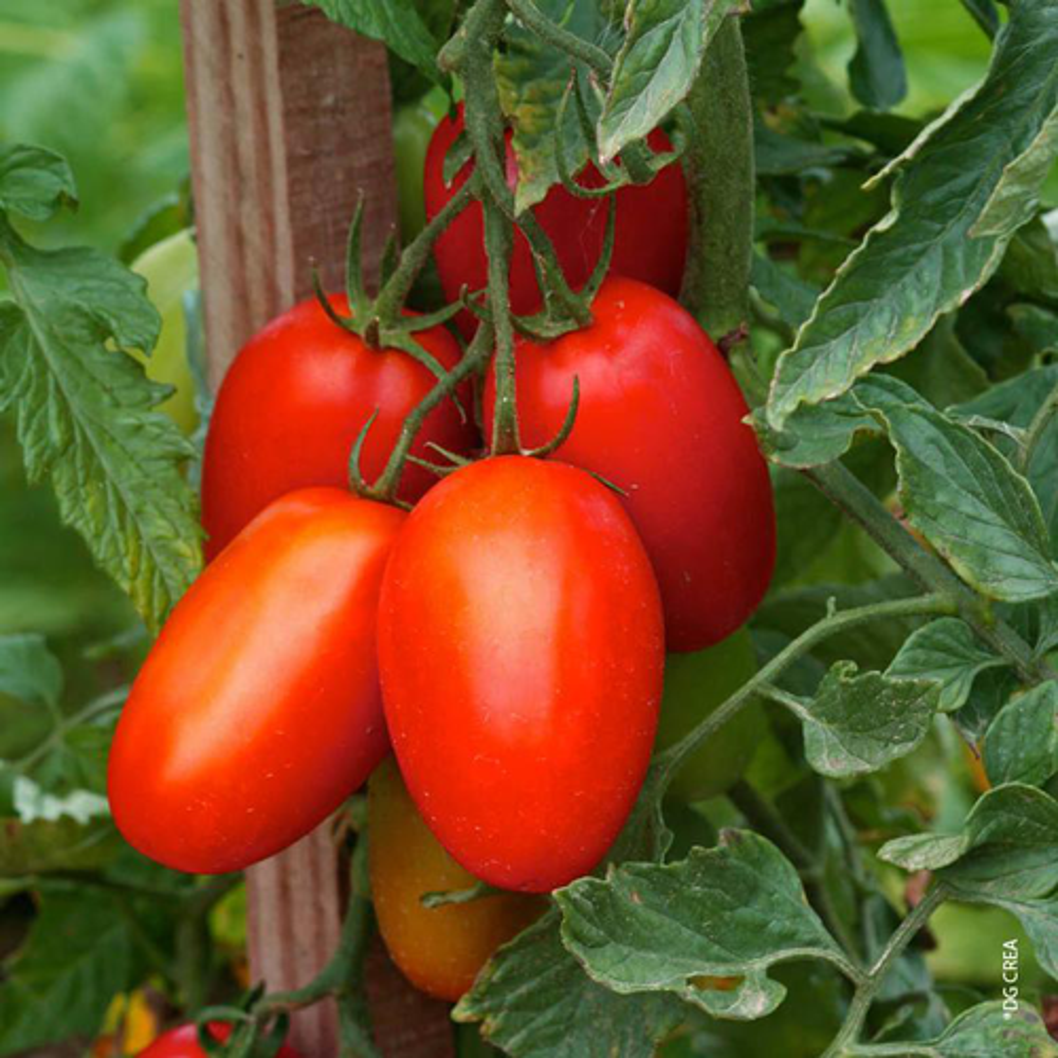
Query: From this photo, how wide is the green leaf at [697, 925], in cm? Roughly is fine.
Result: 3cm
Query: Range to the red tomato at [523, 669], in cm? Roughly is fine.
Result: 50cm
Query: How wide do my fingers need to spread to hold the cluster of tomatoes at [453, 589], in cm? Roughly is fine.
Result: 12cm
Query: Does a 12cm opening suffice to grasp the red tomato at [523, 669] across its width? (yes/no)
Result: Yes
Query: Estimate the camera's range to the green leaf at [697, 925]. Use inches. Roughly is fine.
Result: 20in
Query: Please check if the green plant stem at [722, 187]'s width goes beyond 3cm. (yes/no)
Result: No
